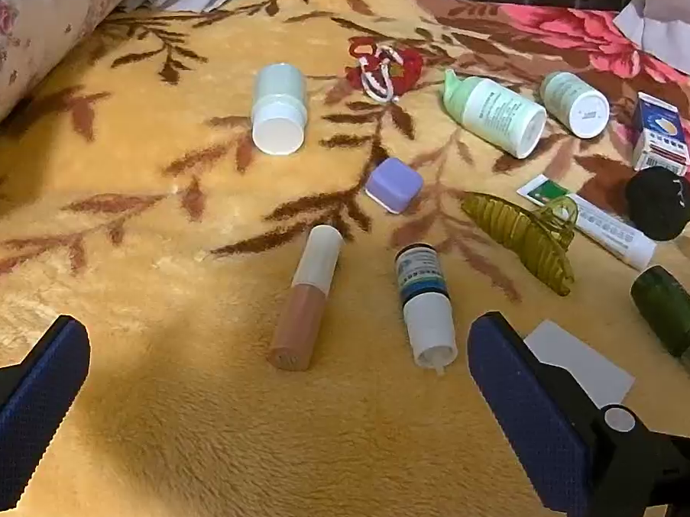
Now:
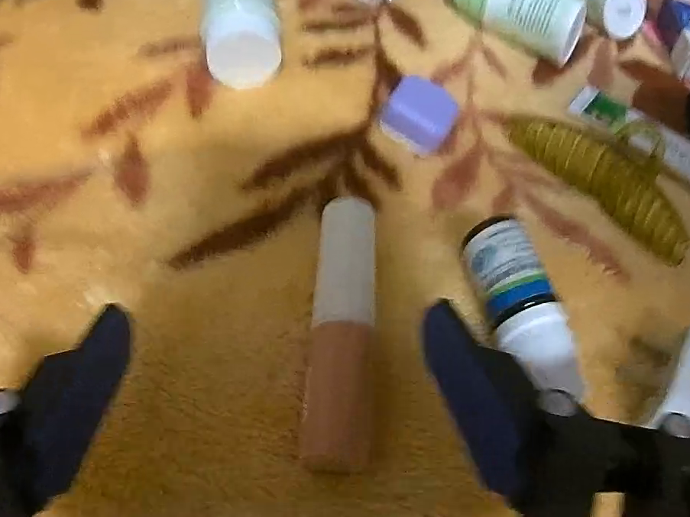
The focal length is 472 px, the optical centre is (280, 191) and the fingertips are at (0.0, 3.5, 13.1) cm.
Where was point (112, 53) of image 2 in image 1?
[185, 118]
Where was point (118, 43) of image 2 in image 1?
[190, 111]
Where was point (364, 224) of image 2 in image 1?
[335, 240]
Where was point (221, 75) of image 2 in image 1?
[261, 145]
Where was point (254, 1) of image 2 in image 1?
[291, 97]
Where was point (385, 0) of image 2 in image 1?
[391, 101]
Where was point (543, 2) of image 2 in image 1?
[506, 109]
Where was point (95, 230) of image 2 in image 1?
[166, 229]
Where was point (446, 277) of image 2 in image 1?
[386, 282]
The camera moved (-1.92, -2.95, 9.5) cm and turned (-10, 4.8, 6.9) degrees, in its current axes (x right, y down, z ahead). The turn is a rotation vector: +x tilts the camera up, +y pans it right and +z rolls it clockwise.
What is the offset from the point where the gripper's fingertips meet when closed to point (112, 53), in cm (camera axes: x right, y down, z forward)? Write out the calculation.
Same point in image 1: (185, 118)
Lens distortion: too large to triangulate
Depth by eye ≈ 24.6 cm
Right of the camera ≈ -9.5 cm
Down from the camera ≈ -7.8 cm
Offset = (right, down, depth) - fingertips = (-9.5, -7.8, 24.6) - (0.0, 3.5, 13.1) = (-9.5, -11.3, 11.5) cm
Is that point where the fingertips would close? no
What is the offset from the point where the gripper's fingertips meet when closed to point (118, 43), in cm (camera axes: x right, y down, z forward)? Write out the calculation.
Same point in image 1: (190, 111)
Lens distortion: too large to triangulate
Depth by eye ≈ 25.4 cm
Right of the camera ≈ -9.4 cm
Down from the camera ≈ -8.7 cm
Offset = (right, down, depth) - fingertips = (-9.4, -8.7, 25.4) - (0.0, 3.5, 13.1) = (-9.4, -12.2, 12.3) cm
Is that point where the fingertips would close? no
